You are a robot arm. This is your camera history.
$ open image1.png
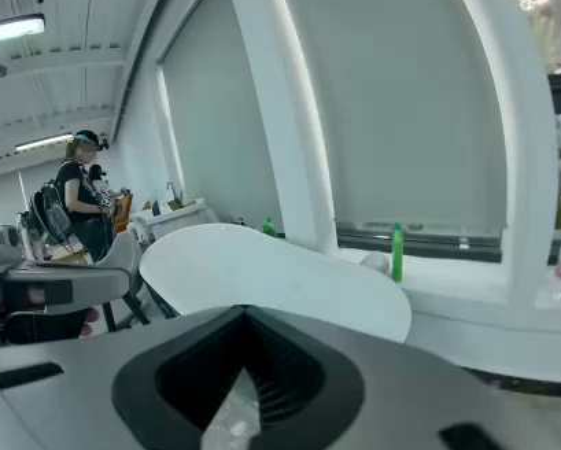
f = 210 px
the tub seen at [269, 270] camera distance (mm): 1132
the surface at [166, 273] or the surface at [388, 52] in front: surface at [388, 52]
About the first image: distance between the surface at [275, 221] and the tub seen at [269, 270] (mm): 346
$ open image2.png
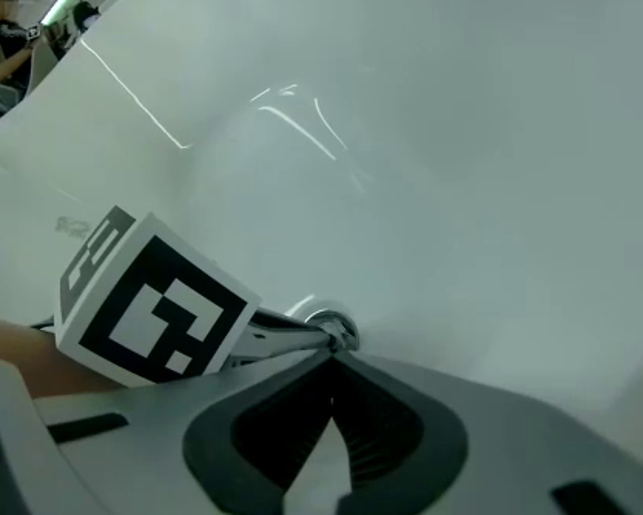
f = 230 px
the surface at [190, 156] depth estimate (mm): 533
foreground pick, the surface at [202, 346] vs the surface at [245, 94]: surface at [202, 346]
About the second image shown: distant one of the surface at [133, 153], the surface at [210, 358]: surface at [133, 153]
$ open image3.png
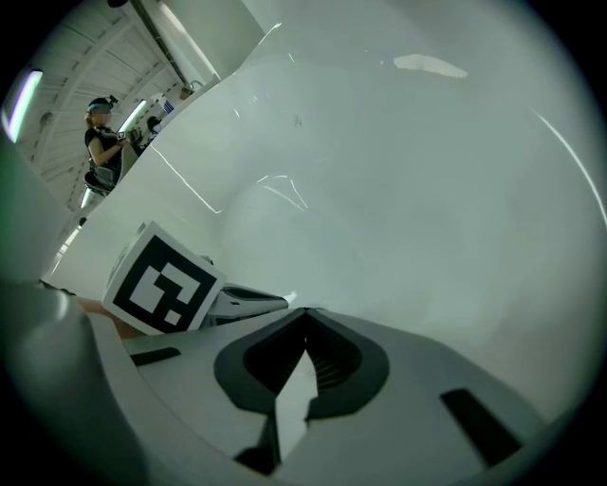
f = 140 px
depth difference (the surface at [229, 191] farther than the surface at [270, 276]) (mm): 235
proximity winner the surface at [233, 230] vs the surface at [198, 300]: surface at [198, 300]
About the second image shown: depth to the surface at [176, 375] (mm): 80
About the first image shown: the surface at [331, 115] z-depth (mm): 884
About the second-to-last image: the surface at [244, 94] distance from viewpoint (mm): 515
